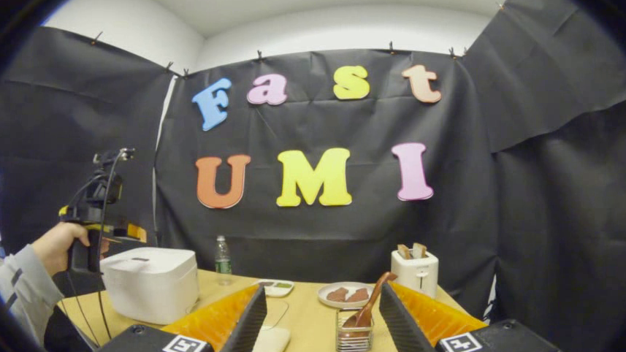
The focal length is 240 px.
From where the picture was taken, point (255,33) is about 6.1ft away.
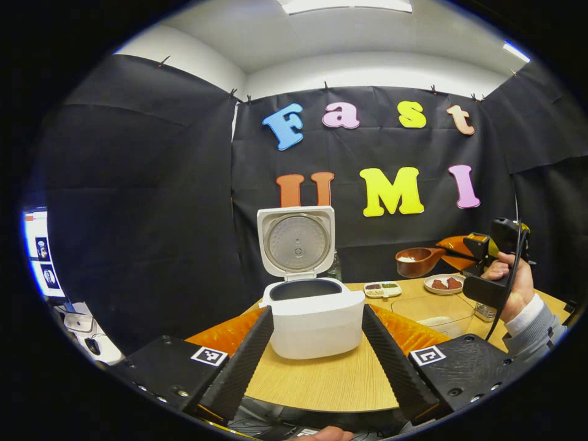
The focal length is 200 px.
From where the picture was taken, point (351,245) is about 3.2ft away.
